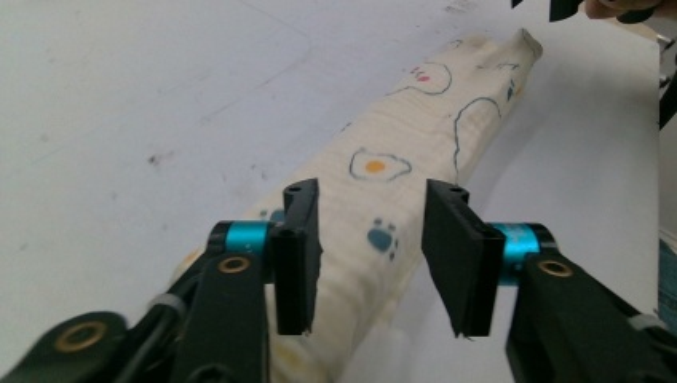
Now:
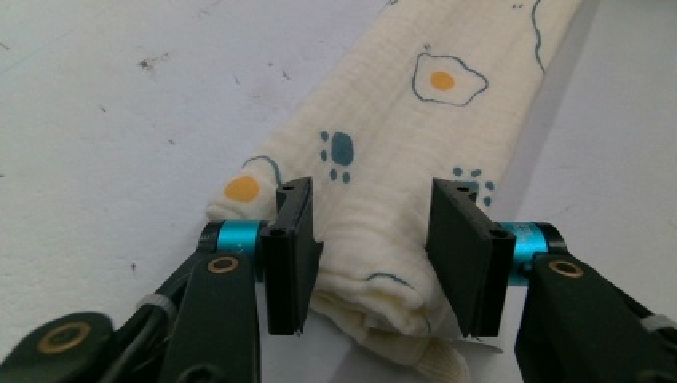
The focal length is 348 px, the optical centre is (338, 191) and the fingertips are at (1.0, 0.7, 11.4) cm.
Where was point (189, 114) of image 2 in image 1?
[182, 204]
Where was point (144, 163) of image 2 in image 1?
[140, 245]
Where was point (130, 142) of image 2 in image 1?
[131, 226]
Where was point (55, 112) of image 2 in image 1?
[74, 196]
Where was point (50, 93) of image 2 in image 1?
[73, 179]
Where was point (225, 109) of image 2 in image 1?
[212, 202]
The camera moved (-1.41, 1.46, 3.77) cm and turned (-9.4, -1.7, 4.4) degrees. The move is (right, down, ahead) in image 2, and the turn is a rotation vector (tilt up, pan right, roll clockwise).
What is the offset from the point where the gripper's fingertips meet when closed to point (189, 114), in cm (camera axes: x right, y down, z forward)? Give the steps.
Same point in image 1: (182, 204)
Lens distortion: small
Without the rotation = (182, 204) rotated by (9.4, 1.7, -4.4) degrees = (193, 158)
Shift in y = 158 - 114 = 44 px
Pixels from centre = 158 - 191 = -33 px
Depth = (focal length * move down - pixels from centre * move ahead) / shift = (348 * 1.46 - (-33) * 3.77) / 44 = (508.08 - (-124.41)) / 44 = 632.49 / 44 = 14.4 cm
Right of the camera = (x - centre x) * depth / focal length = (189 - 338) * 14.4 / 348 = -6.2 cm
Down from the camera = (y - centre y) * depth / focal length = (114 - 191) * 14.4 / 348 = -3.2 cm
Offset = (right, down, depth) - fingertips = (-6.2, -3.2, 14.4) - (1.0, 0.7, 11.4) = (-7.2, -3.9, 3.0) cm
If I closed now, would that point be between the fingertips? no
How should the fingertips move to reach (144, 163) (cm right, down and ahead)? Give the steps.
Same point in image 1: (140, 245)
Lens distortion: small
Without the rotation = (140, 245) rotated by (9.4, 1.7, -4.4) degrees = (159, 201)
Shift in y = 201 - 163 = 38 px
Pixels from centre = 201 - 191 = 10 px
Depth = (focal length * move down - pixels from centre * move ahead) / shift = (348 * 1.46 - 10 * 3.77) / 38 = (508.08 - 37.7) / 38 = 470.38 / 38 = 12.4 cm
Right of the camera = (x - centre x) * depth / focal length = (144 - 338) * 12.4 / 348 = -6.9 cm
Down from the camera = (y - centre y) * depth / focal length = (163 - 191) * 12.4 / 348 = -1.0 cm
Offset = (right, down, depth) - fingertips = (-6.9, -1.0, 12.4) - (1.0, 0.7, 11.4) = (-7.9, -1.7, 1.0) cm
If I closed now, would that point be between the fingertips? no
